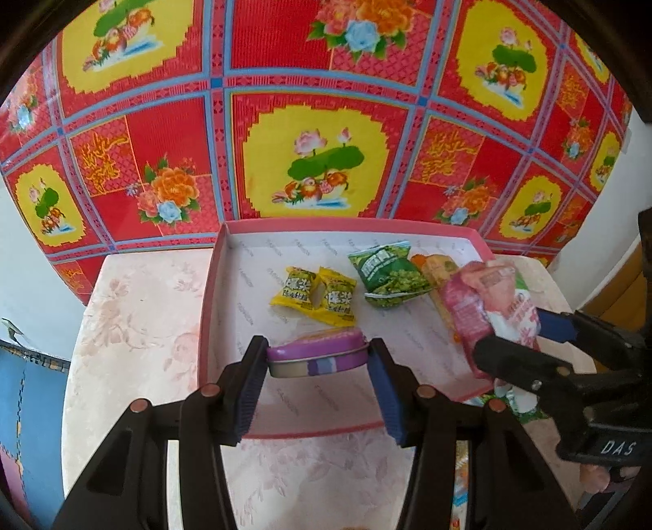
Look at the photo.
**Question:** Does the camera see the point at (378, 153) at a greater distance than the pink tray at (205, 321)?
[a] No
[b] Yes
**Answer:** [b] Yes

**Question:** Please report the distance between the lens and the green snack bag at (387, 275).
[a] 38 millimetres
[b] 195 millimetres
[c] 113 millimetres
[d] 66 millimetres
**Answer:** [b] 195 millimetres

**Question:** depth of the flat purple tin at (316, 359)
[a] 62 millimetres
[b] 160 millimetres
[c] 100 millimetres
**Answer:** [c] 100 millimetres

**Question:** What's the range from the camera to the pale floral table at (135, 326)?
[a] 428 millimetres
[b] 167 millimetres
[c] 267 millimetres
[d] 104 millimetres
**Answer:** [b] 167 millimetres

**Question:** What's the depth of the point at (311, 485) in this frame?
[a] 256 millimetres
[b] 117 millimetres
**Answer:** [b] 117 millimetres

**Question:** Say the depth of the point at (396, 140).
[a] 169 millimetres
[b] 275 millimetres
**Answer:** [a] 169 millimetres

